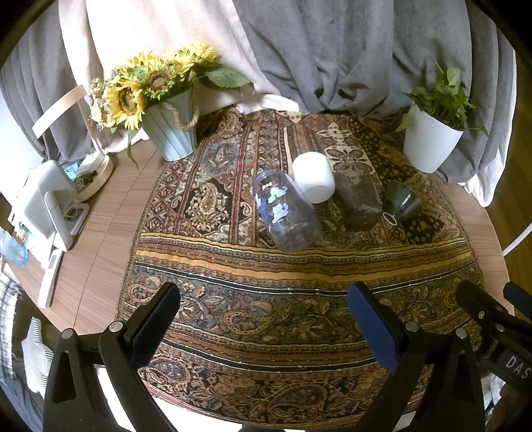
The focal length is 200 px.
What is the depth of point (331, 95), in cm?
41.0
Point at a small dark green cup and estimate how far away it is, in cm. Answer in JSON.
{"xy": [402, 202], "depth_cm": 27.0}
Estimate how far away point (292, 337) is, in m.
0.224
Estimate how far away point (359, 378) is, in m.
0.180
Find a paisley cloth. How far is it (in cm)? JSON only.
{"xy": [293, 299], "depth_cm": 25.4}
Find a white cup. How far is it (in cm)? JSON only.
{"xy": [314, 181], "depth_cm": 29.7}
